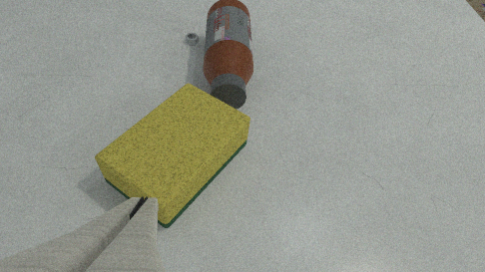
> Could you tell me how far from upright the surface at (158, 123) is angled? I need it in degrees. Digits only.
90
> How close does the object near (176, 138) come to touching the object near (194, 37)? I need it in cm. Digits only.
9.7
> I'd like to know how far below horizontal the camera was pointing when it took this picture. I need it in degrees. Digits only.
49
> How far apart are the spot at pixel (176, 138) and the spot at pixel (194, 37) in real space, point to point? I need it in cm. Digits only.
17.1
